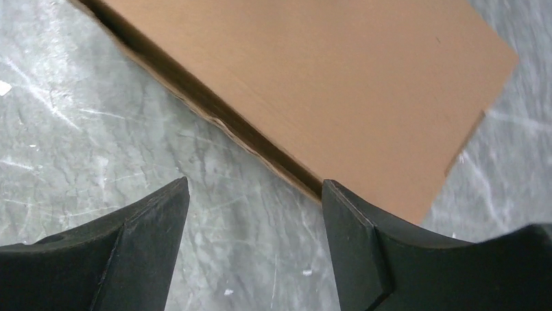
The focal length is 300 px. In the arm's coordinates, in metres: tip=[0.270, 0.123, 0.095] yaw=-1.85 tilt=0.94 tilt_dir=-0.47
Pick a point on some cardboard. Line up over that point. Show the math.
Cardboard: pixel (347, 78)
Spot straight below the gripper: (230, 179)
Gap right in the image: about 0.068 m
Gap up in the image: about 0.068 m
Image right, in the arm's axes = (cos(yaw), sin(yaw)) = (cos(-1.85), sin(-1.85)) = (-0.276, -0.961)
Image up, in the arm's axes = (-sin(yaw), cos(yaw)) = (0.961, -0.276)
Move = gap right * image right + gap up * image up = 0.068 * (-0.276, -0.961) + 0.068 * (0.961, -0.276) = (0.047, -0.084) m
New position = tip + move = (0.270, 0.123) + (0.047, -0.084) = (0.317, 0.039) m
Distance to move = sqrt(0.047^2 + (-0.084)^2) = 0.096 m
Lined up to begin with (within 0.02 m)? 0.096 >= 0.02, so no
